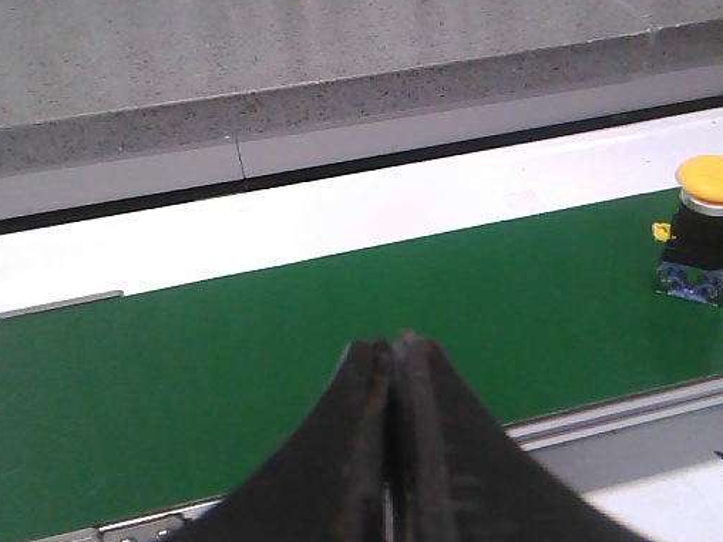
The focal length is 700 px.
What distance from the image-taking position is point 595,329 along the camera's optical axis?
36.4 centimetres

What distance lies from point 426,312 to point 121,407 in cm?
16.3

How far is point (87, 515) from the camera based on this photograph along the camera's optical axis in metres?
0.314

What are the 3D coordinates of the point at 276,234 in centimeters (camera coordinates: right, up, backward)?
(-6.9, 3.0, -57.0)

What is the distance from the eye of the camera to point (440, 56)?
23.02 inches

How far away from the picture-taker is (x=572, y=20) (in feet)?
2.041

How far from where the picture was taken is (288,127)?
58.6cm

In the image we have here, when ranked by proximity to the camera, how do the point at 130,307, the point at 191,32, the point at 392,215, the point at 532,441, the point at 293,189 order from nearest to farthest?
1. the point at 532,441
2. the point at 130,307
3. the point at 392,215
4. the point at 293,189
5. the point at 191,32

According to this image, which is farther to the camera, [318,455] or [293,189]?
[293,189]

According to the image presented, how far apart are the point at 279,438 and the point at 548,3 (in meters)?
0.520

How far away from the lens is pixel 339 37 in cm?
63.0

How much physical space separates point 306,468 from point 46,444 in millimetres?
317

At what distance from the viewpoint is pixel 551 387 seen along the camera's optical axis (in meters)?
0.339

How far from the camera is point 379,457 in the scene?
77 mm

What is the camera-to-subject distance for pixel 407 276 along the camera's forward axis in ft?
1.353

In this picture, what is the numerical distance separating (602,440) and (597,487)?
0.030 meters

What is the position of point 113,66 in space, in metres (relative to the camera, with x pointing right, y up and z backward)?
(-0.217, 0.179, -0.613)

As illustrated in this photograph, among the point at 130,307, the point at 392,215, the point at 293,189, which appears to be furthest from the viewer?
the point at 293,189

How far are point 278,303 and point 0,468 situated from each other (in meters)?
0.153

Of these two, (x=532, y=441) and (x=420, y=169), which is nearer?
(x=532, y=441)

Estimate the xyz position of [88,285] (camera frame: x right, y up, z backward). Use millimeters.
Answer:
(-205, -10, -540)

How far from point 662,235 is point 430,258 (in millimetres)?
140

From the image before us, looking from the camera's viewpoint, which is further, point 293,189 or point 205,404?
point 293,189
